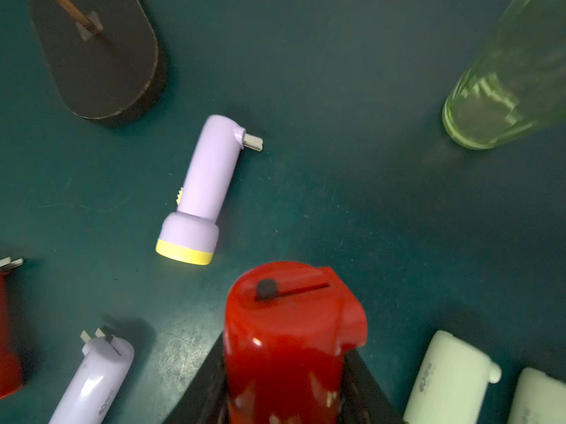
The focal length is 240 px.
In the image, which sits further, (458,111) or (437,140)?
(437,140)

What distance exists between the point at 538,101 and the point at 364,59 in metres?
0.144

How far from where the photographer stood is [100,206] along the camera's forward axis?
248 millimetres

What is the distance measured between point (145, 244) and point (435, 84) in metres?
0.319

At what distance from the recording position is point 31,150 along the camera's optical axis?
26.8 centimetres

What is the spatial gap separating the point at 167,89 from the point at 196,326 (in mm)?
235

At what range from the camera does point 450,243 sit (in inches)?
8.21

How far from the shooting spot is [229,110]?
247mm

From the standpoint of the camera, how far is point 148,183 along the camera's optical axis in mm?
246

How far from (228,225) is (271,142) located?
0.088m

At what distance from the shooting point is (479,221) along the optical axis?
20.9 centimetres

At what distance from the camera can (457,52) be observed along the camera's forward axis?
232 millimetres

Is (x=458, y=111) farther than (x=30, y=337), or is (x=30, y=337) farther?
(x=30, y=337)

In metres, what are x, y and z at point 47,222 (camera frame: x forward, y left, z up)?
(0.253, 0.259, -0.010)

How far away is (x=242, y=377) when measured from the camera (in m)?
0.069

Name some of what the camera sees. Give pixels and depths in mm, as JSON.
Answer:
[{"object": "red flashlight", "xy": [288, 323], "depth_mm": 68}]

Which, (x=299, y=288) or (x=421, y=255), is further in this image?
(x=421, y=255)

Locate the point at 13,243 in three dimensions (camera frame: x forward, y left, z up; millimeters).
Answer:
(253, 297, -33)
